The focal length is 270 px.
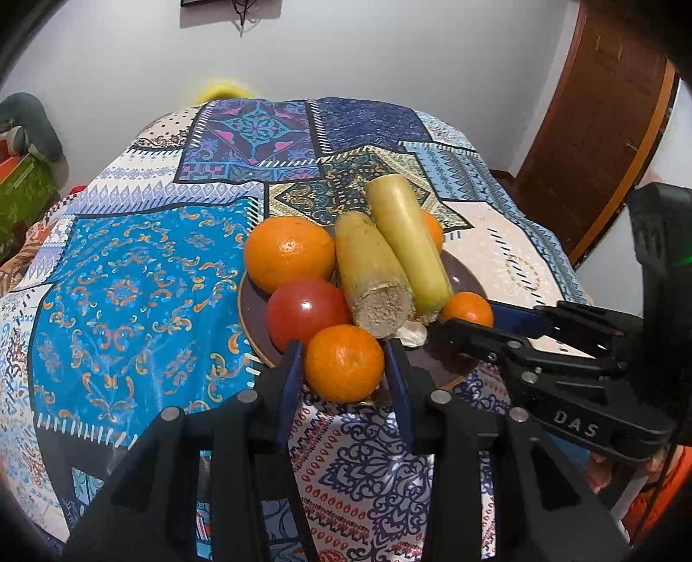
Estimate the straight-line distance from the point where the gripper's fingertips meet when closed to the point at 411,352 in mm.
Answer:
59

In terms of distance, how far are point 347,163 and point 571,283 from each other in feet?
1.185

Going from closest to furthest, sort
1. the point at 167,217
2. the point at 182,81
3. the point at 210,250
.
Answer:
1. the point at 210,250
2. the point at 167,217
3. the point at 182,81

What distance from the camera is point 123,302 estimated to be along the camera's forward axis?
15.5cm

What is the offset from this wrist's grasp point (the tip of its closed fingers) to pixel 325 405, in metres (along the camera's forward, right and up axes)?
(0.023, -0.013, -0.044)

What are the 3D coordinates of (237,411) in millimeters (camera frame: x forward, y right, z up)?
(66, -32, -39)

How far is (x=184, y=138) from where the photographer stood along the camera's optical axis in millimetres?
292

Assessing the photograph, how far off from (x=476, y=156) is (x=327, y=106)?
30.8 cm

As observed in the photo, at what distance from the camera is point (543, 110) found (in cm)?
126.1

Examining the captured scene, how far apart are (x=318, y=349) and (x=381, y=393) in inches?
1.77

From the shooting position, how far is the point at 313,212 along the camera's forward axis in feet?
0.950

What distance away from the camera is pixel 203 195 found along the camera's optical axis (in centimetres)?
26.7

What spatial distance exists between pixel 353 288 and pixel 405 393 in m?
0.060

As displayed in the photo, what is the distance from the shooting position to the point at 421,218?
18.7 cm

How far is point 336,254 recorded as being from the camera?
179mm

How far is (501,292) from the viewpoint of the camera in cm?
23.4

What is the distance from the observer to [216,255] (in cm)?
20.7

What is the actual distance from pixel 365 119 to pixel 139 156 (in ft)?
1.218

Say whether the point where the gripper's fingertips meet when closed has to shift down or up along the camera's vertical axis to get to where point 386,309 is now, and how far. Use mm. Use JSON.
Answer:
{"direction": "up", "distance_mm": 20}

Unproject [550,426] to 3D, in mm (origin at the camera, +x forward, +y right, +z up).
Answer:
(64, 73, -53)

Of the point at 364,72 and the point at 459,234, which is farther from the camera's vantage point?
the point at 364,72

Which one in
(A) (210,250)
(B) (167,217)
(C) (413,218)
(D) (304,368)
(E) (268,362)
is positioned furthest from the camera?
(B) (167,217)

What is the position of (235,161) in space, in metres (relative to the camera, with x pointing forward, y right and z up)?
(0.310, -0.150, 0.157)

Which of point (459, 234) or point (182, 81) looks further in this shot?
point (182, 81)

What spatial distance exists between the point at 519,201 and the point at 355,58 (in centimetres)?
155.2

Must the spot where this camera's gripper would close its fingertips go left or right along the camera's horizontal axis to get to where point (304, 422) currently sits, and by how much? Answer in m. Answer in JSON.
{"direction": "left", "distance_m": 0.025}

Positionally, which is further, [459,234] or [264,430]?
[459,234]
